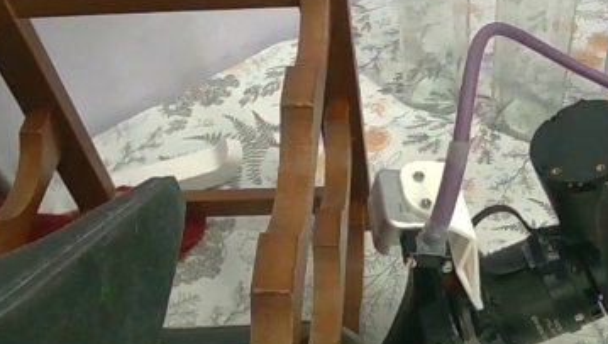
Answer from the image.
Question: How far into the scene is the scalloped rail @ (309,199), counting from the camera?
Answer: 320 millimeters.

Question: Compute the norm of the vector from point (119,207) to the scalloped rail @ (309,199).
Answer: 195 millimeters.

Question: Could you figure out which of point (119,207) and point (596,183) is farther away?
Answer: Point (596,183).

Question: Find the distance between point (102,4) and the camera.
Answer: 455 millimeters.

Question: i need the depth for point (505,197)
Answer: 599 millimeters.

Question: Depth-wise, which is further back, point (461,212) or point (249,258)?
Answer: Point (249,258).

Question: what depth is point (552,90) at
Answer: 598 millimeters.

